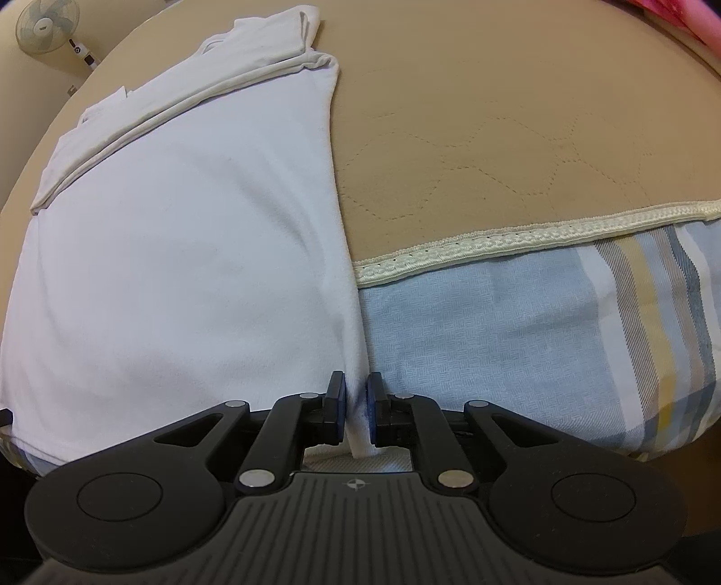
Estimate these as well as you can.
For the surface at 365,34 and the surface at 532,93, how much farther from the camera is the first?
3.1 inches
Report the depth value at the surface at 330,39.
11.3 inches
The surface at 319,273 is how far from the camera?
6.8 inches
